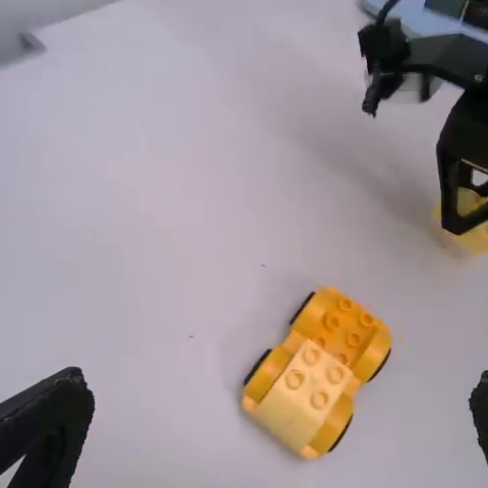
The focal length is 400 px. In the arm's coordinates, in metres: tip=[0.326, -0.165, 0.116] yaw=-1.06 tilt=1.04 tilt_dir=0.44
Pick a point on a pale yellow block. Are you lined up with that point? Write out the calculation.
Pale yellow block: pixel (293, 411)
Where the gripper would land if it went straight down: (247, 458)
Gap right in the image ≈ 0.022 m
Gap up in the image ≈ 0.019 m
Image right, in the arm's axes = (cos(yaw), sin(yaw)) = (cos(-1.06), sin(-1.06)) = (0.489, -0.872)
Image up, in the arm's axes = (-sin(yaw), cos(yaw)) = (0.872, 0.489)
Move = gap right × image right + gap up × image up = 0.022 × (0.489, -0.872) + 0.019 × (0.872, 0.489) = (0.027, -0.010) m
Target = tip + move = (0.326, -0.165) + (0.027, -0.010) = (0.353, -0.175) m
Distance to move = √(0.027² + (-0.010)²) = 0.029 m
Lined up (within 0.02 m)? 0.029 ≥ 0.02, so no
